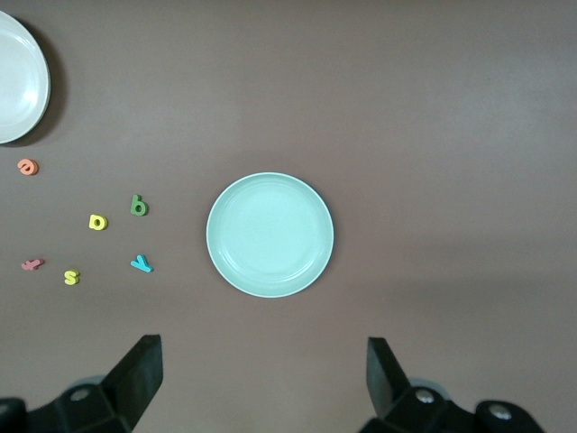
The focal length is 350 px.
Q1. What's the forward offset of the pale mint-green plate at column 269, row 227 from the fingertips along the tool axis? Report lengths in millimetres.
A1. 400

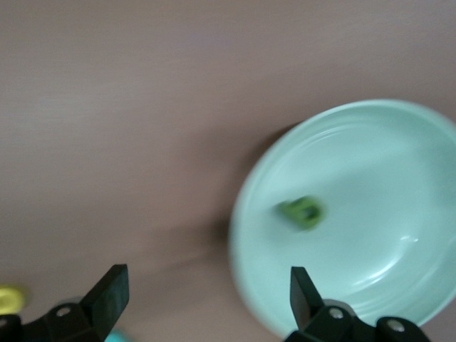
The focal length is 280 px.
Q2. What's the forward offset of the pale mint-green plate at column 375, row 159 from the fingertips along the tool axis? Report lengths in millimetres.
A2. 61

